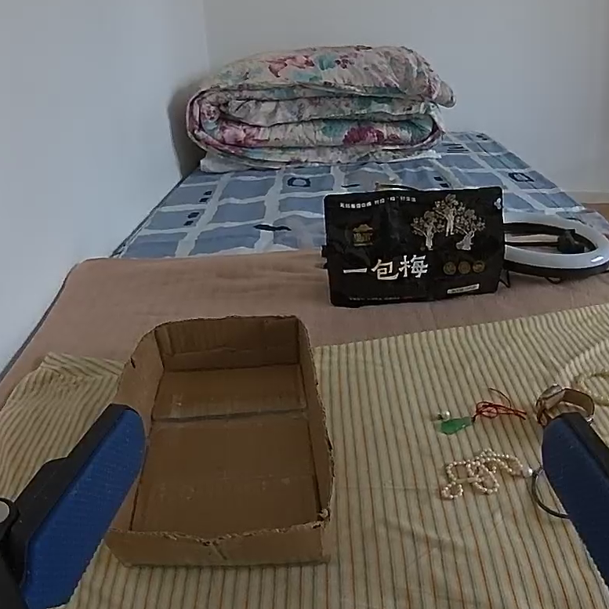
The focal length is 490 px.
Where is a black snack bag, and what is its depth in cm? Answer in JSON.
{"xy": [395, 242], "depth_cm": 61.1}
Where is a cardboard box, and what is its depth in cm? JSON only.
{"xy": [233, 486], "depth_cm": 36.7}
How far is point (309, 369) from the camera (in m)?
0.432
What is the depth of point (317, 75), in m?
1.203
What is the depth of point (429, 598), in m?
0.275
